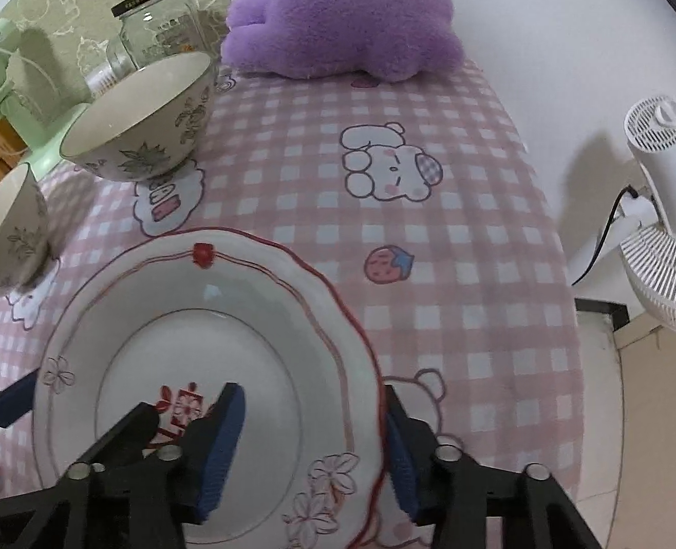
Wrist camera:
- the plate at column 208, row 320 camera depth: 5.2 in
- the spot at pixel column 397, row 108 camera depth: 8.9 in
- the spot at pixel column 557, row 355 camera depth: 5.1 in
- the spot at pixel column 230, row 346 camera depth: 5.0 in
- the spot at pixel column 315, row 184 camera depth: 7.5 in
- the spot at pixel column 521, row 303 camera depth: 5.7 in
